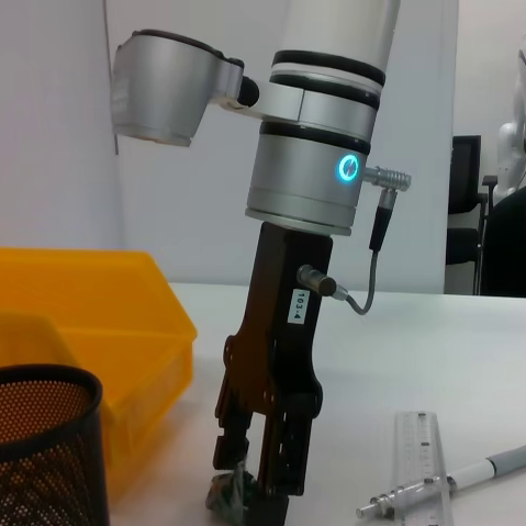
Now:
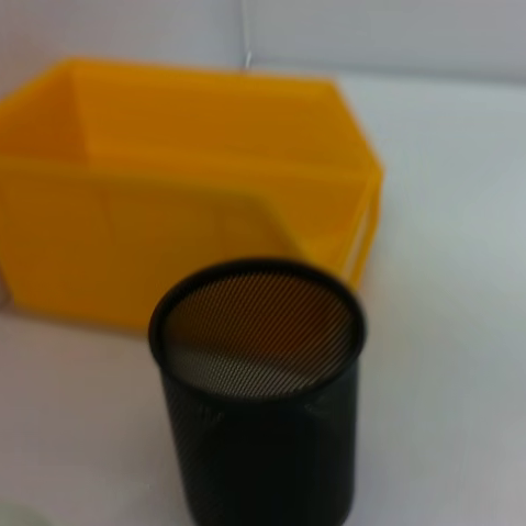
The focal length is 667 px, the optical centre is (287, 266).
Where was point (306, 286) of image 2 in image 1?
[70, 387]
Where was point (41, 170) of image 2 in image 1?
out of view
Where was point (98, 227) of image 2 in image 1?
out of view
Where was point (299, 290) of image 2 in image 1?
[64, 393]
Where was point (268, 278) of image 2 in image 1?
[38, 384]
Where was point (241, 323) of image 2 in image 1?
[14, 431]
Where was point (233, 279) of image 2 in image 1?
[5, 384]
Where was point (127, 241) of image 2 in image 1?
out of view
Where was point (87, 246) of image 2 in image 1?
out of view
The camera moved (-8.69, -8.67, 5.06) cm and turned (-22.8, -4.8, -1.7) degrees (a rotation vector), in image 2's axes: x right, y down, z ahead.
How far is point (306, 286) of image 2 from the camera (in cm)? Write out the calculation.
Same point in image 1: (70, 387)
Lens distortion: small
Without the rotation = (70, 387) rotated by (22.8, 4.8, 1.7) degrees = (130, 112)
Parallax in x = 130 − 306 = -176 px
Pixels from centre = 130 − 287 = -157 px
Depth = (focal length × move right − pixels from centre × move ahead) / parallax = (667 × (-8.69) − (-157) × 5.06) / (-176) = (-5796.23 − (-794.42)) / (-176) = -5001.81 / (-176) = 28.4 cm
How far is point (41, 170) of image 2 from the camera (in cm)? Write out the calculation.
Same point in image 1: out of view, so can't triangulate
Estimated depth ≈ 33.1 cm
